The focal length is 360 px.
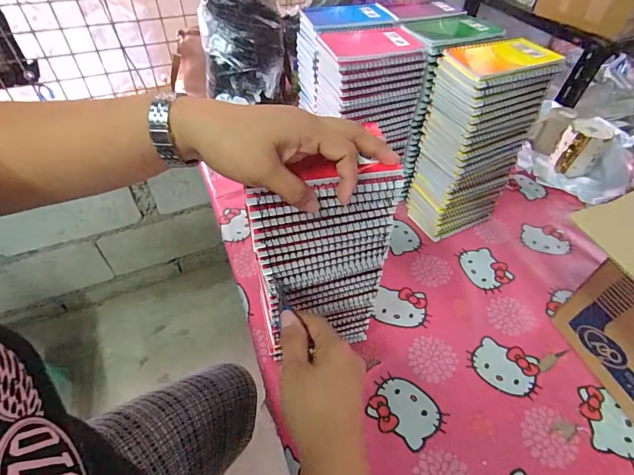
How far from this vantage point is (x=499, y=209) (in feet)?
2.253

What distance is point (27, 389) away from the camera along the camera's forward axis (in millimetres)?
234

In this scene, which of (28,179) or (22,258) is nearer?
(28,179)

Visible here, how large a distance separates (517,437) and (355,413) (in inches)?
11.76

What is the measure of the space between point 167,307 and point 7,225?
0.537m

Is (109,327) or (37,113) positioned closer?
(37,113)

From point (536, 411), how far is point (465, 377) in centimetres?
8.8

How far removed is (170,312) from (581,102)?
147.9 centimetres

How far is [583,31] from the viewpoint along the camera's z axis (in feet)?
2.872

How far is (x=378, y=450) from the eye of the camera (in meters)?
0.421

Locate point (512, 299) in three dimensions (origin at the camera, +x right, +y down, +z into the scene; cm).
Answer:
(30.1, 9.5, 56.2)

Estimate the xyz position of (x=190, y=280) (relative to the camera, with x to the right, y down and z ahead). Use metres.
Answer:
(-0.490, 0.165, 1.410)

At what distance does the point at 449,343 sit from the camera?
1.669 feet

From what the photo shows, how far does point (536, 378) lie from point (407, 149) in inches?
15.29

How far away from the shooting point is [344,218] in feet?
1.078

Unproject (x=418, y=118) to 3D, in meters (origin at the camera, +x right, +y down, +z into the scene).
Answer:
(0.161, -0.189, 0.578)

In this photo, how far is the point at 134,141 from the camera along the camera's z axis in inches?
10.87

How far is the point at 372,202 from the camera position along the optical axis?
0.320 m

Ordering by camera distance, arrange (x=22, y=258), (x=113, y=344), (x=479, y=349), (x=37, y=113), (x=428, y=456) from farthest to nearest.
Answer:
(x=113, y=344) > (x=22, y=258) > (x=479, y=349) > (x=428, y=456) > (x=37, y=113)

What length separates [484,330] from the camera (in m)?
0.526

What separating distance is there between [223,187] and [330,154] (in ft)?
1.679

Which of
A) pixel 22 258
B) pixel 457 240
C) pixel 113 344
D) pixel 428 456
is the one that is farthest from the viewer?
pixel 113 344

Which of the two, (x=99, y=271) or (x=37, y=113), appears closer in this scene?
(x=37, y=113)
